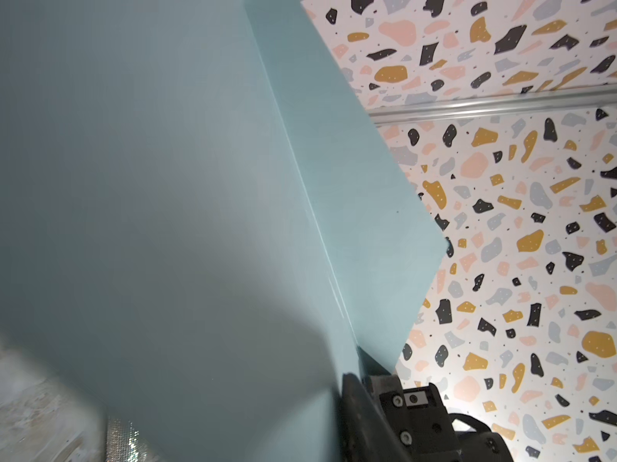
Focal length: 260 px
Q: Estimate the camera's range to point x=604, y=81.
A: The camera is 55.6 centimetres from point x=604, y=81.
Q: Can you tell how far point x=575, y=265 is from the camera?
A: Point x=575, y=265 sits about 58.8 centimetres away.
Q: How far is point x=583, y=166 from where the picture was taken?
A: 59.6 centimetres, roughly.
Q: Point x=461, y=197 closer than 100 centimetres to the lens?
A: yes
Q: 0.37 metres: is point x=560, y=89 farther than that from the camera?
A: yes
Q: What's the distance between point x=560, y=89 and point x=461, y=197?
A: About 27.5 centimetres.
